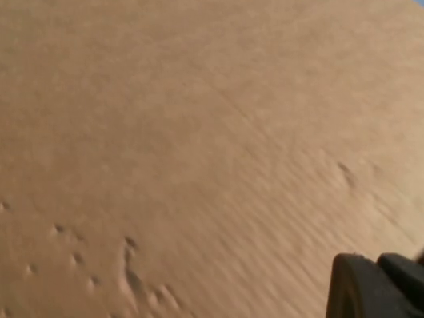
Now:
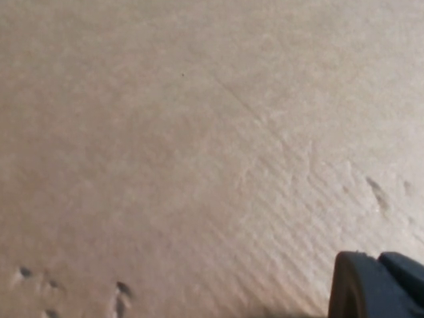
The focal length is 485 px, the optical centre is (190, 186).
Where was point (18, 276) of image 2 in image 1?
[53, 231]
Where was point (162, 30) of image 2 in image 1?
[169, 49]
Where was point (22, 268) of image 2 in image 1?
[57, 225]
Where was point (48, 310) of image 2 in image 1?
[75, 254]
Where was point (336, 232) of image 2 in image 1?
[306, 206]
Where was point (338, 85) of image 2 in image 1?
[319, 88]
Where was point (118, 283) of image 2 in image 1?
[126, 238]
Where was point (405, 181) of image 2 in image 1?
[373, 166]
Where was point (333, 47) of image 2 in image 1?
[317, 56]
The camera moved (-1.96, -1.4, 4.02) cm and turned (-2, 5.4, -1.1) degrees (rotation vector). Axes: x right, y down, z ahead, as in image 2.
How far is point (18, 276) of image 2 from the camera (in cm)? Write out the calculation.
In image 1: (53, 231)
Lens distortion: small
Corrected for the turn = (53, 231) rotated by (2, -5.4, 1.1) degrees = (2, 212)
Shift in y = 212 - 276 = -64 px
Pixels from centre = 212 - 186 = 26 px
Depth = (focal length * move down - pixels from centre * move ahead) / shift = (485 * (-1.4) - 26 * 4.02) / (-64) = (-679 - 104.52) / (-64) = -783.52 / (-64) = 12.2 cm
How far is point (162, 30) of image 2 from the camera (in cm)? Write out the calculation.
In image 1: (169, 49)
Lens distortion: small
Corrected for the turn = (169, 49) rotated by (2, -5.4, 1.1) degrees = (125, 28)
Shift in x = 125 - 162 = -37 px
Pixels from centre = 125 - 190 = -65 px
Depth = (focal length * move right - pixels from centre * move ahead) / shift = (485 * (-1.96) - (-65) * 4.02) / (-37) = (-950.6 - (-261.3)) / (-37) = -689.3 / (-37) = 18.6 cm
